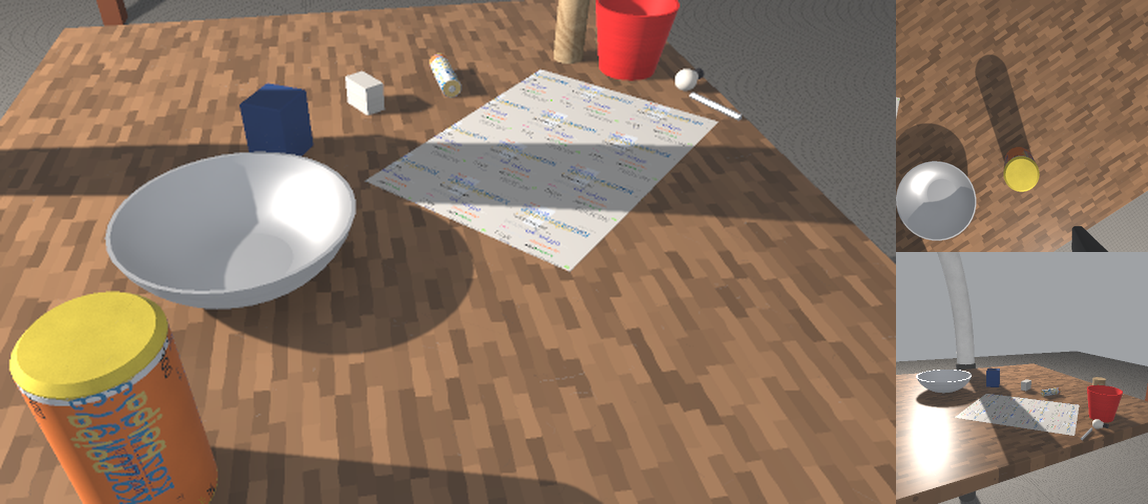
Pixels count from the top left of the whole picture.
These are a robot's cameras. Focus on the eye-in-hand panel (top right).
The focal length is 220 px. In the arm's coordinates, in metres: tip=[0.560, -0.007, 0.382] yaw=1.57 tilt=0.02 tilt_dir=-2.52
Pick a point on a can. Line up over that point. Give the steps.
Can: pixel (1020, 169)
Spot straight below the gripper: (1001, 144)
Error right in the image ≈ 0.039 m
Error up in the image ≈ -0.030 m
Image right, in the arm's axes = (cos(yaw), sin(yaw)) = (cos(1.57), sin(1.57)) = (0.001, 1.000)
Image up, in the arm's axes = (-sin(yaw), cos(yaw)) = (-1.000, 0.001)
Move = error right × image right + error up × image up = 0.039 × (0.001, 1.000) + (-0.030) × (-1.000, 0.001) = (0.030, 0.039) m
Goal = tip + move = (0.560, -0.007) + (0.030, 0.039) = (0.590, 0.032) m
Distance to move = √(0.030² + 0.039²) = 0.049 m
Already lined up (within 0.02 m)? 0.049 ≥ 0.02, so no
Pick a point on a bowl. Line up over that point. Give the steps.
Bowl: pixel (936, 201)
Spot straight below the gripper: (1001, 144)
Error right in the image ≈ -0.156 m
Error up in the image ≈ -0.134 m
Image right, in the arm's axes = (cos(yaw), sin(yaw)) = (cos(1.57), sin(1.57)) = (0.001, 1.000)
Image up, in the arm's axes = (-sin(yaw), cos(yaw)) = (-1.000, 0.001)
Move = error right × image right + error up × image up = -0.156 × (0.001, 1.000) + (-0.134) × (-1.000, 0.001) = (0.134, -0.156) m
Goal = tip + move = (0.560, -0.007) + (0.134, -0.156) = (0.694, -0.163) m
Distance to move = √(0.134² + (-0.156)²) = 0.206 m
Already lined up (within 0.02 m)? 0.206 ≥ 0.02, so no
